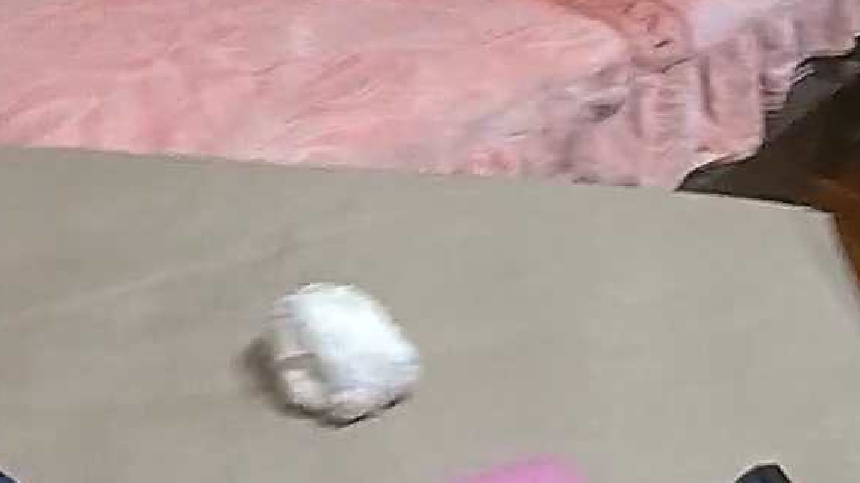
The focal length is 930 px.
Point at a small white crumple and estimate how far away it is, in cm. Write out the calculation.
Pixel: (341, 359)
Endpoints: (305, 286), (369, 415)
Apparent span = sqrt((369 - 305)^2 + (415 - 286)^2) = 144 px
Real span ≈ 5.3 cm
Distance from the camera = focal length * real span / apparent span = 930 * 5.3 / 144 = 34.2 cm
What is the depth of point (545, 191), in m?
0.511
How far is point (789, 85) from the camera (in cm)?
123.9
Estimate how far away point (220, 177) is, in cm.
50.8
